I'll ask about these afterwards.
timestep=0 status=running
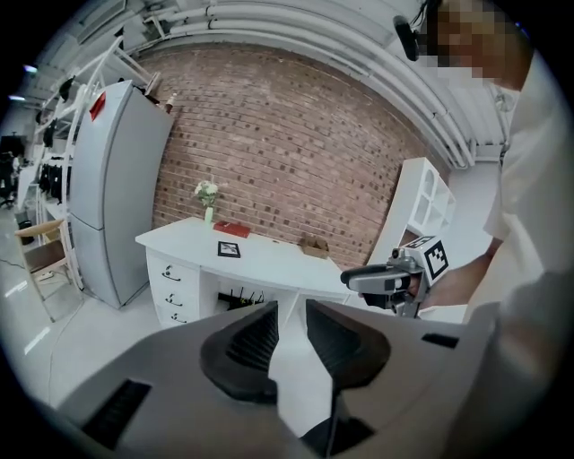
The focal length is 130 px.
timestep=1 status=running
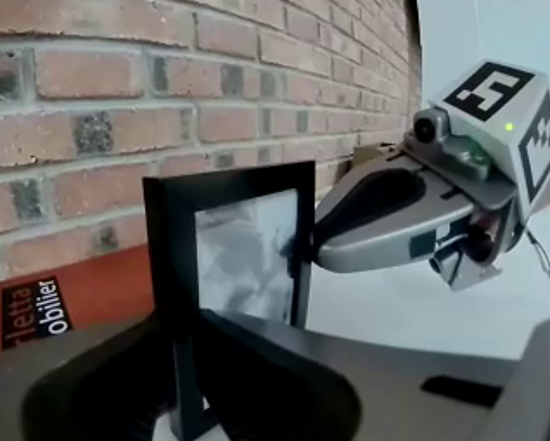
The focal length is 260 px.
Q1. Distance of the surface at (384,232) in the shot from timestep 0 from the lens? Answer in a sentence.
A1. The z-distance from the camera to the surface at (384,232) in the shot from timestep 0 is 117.9 centimetres.

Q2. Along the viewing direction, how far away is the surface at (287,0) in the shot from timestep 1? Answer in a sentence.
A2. The distance from the camera to the surface at (287,0) in the shot from timestep 1 comes out to 36.7 centimetres.

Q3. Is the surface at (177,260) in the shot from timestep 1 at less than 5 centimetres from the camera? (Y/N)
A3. N

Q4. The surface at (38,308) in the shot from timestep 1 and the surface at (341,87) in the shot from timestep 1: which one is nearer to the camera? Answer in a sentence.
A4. Between the surface at (38,308) in the shot from timestep 1 and the surface at (341,87) in the shot from timestep 1, the one that comes first in depth is the surface at (38,308) in the shot from timestep 1.

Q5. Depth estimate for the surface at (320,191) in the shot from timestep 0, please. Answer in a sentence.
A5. The scene depth at the surface at (320,191) in the shot from timestep 0 is 110.6 centimetres.

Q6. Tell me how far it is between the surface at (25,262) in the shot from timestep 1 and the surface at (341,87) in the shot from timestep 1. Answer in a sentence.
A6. The actual distance between the surface at (25,262) in the shot from timestep 1 and the surface at (341,87) in the shot from timestep 1 is close to 66.4 centimetres.

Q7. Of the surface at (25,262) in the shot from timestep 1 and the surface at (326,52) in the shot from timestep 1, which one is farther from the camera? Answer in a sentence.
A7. Comparing the surface at (326,52) in the shot from timestep 1 with the surface at (25,262) in the shot from timestep 1, the object at greater depth is the surface at (326,52) in the shot from timestep 1.

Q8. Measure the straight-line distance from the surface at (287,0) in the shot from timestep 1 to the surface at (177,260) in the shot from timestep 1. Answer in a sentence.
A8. The Euclidean distance from the surface at (287,0) in the shot from timestep 1 to the surface at (177,260) in the shot from timestep 1 measures 47.3 centimetres.

